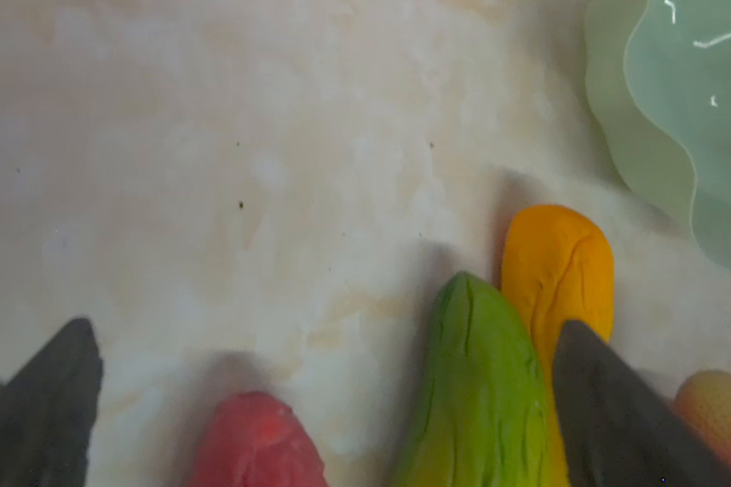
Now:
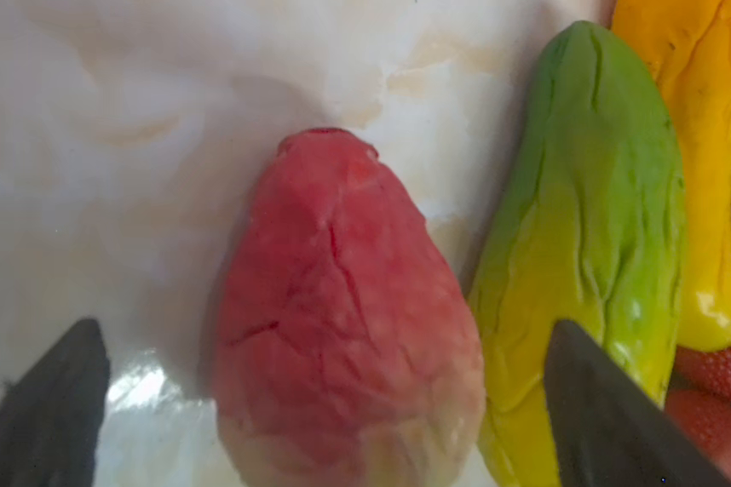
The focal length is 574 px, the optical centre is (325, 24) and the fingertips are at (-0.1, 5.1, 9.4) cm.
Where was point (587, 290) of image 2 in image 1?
out of view
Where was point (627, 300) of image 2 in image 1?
out of view
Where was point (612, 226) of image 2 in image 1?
[476, 459]
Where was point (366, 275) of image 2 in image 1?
out of view
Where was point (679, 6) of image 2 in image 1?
[544, 251]
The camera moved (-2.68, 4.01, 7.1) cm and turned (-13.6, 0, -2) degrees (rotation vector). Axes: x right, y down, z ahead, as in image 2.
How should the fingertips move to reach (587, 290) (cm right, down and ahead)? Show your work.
Match in image 1: out of view, so can't triangulate
Estimated depth: about 14.1 cm
Right of the camera: about 6.5 cm
Down from the camera: about 6.1 cm
Offset = (right, down, depth) - fingertips = (6.5, 6.1, 14.1) - (-0.1, 5.1, 9.4) = (6.6, 1.0, 4.7) cm
If I closed now, would that point be between the fingertips? no
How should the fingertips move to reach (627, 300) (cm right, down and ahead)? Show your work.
Match in image 1: out of view, so can't triangulate
Estimated depth: about 14.1 cm
Right of the camera: about 7.5 cm
Down from the camera: about 6.4 cm
Offset = (right, down, depth) - fingertips = (7.5, 6.4, 14.1) - (-0.1, 5.1, 9.4) = (7.6, 1.3, 4.7) cm
If I closed now, would that point be between the fingertips? no
